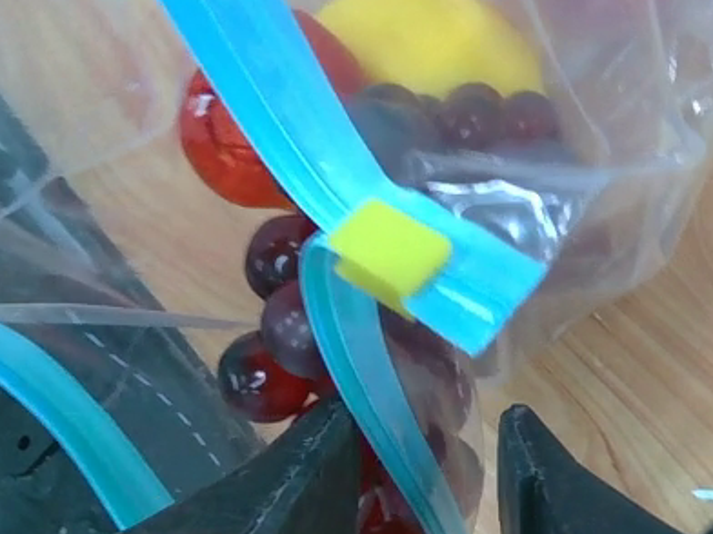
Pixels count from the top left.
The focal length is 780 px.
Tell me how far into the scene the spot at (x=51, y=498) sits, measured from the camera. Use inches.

Estimated at 12.8 in.

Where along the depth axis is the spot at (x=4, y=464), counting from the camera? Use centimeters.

34.1 cm, roughly.

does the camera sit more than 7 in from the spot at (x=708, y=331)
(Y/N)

Y

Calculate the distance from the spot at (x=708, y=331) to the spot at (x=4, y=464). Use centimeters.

My estimate is 28.6 cm.

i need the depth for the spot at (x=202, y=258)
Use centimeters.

Estimated at 33.8 cm.

